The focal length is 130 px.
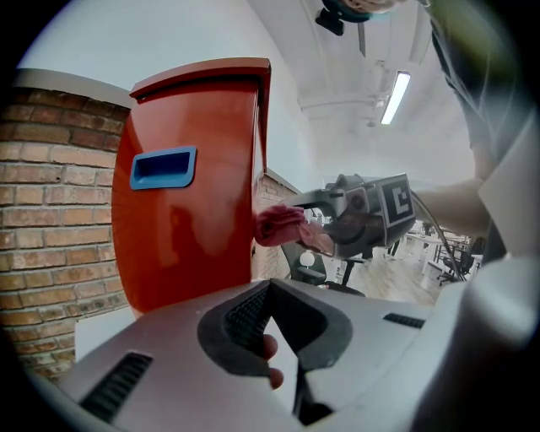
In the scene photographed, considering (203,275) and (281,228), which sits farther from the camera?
(281,228)

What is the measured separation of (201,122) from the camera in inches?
3.71

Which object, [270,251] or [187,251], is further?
[270,251]

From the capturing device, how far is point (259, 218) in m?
0.161

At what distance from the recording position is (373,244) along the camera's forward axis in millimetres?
119

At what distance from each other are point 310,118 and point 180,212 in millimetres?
2848

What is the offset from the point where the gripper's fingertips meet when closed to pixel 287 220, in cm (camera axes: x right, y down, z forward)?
(1.5, -4.9, 4.9)

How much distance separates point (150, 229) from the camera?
95 mm

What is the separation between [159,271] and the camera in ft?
0.317

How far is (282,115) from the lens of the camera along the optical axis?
103.8 centimetres

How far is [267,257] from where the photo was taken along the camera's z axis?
1.273 metres

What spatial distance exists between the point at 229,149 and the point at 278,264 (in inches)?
64.60

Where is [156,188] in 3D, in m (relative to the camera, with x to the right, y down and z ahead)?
(-0.103, -0.026, 0.093)

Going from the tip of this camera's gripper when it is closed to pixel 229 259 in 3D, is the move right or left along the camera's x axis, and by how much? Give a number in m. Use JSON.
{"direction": "left", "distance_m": 0.041}

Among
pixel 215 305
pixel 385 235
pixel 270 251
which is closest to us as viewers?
pixel 215 305

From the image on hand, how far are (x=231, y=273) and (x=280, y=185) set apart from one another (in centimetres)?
139.9

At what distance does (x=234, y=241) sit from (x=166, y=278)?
0.082 m

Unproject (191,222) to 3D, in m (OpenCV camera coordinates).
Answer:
(-0.065, 0.005, 0.098)

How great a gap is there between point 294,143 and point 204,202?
1579 mm

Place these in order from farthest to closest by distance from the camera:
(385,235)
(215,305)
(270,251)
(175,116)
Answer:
(270,251), (385,235), (175,116), (215,305)

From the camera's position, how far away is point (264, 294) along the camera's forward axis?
0.095 meters

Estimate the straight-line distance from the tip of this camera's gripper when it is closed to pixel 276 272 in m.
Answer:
1.612

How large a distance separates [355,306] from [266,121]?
23.3 cm

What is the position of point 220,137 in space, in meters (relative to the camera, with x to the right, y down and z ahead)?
(-0.042, -0.070, 0.097)

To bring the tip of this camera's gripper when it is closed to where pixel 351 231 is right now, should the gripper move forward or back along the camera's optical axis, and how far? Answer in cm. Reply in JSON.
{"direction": "forward", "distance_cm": 2.3}

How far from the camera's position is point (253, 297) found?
0.271 feet

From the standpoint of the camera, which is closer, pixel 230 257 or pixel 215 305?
pixel 215 305
